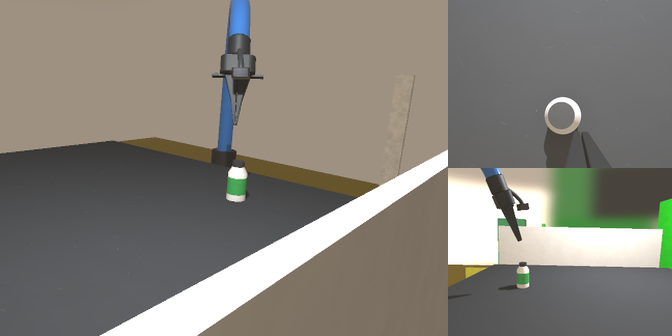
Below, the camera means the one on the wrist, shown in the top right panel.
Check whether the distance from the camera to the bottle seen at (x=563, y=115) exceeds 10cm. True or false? True
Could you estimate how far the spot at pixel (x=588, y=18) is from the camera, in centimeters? 31.3cm
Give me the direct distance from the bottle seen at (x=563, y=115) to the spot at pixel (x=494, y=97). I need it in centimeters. 16.0cm
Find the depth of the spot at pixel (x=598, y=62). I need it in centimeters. 29.7cm
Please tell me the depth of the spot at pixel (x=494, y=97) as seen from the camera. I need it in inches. 11.8in
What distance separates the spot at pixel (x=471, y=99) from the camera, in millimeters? 301mm
